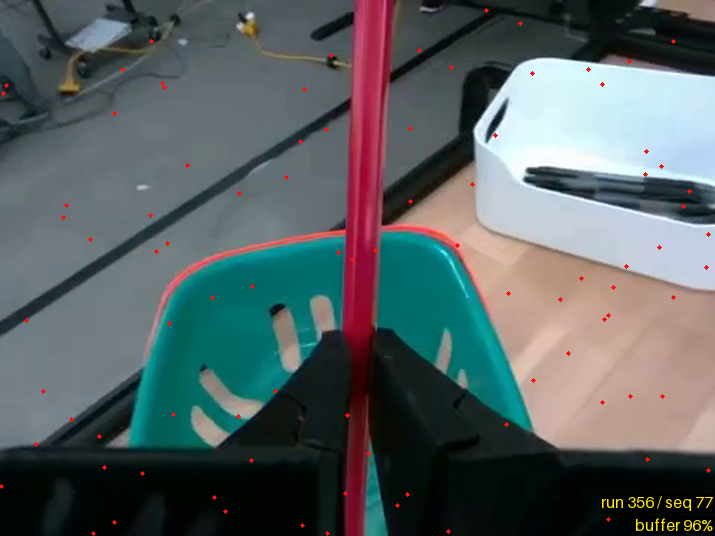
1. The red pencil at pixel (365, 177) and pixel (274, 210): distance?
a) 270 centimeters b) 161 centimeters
b
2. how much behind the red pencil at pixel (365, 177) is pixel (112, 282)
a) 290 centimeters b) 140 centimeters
b
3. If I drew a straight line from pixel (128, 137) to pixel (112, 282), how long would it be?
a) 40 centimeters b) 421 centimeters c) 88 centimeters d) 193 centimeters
c
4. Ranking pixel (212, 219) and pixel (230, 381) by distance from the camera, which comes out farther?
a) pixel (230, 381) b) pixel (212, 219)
b
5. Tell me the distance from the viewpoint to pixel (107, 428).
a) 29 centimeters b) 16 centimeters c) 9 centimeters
a
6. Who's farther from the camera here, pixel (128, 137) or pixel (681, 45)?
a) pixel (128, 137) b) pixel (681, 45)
a
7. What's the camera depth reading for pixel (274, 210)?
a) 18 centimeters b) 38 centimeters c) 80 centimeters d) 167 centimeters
d
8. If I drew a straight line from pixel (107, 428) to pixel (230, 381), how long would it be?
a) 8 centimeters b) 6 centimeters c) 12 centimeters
a
